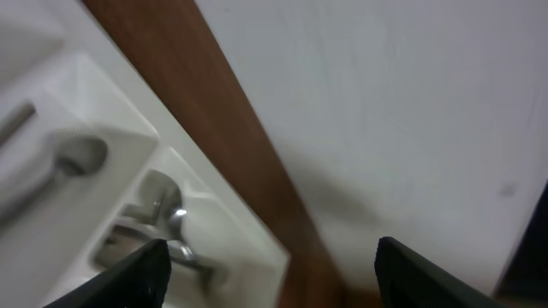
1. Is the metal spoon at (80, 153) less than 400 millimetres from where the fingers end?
yes
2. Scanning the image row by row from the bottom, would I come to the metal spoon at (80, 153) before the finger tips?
no
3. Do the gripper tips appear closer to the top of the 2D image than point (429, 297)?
yes
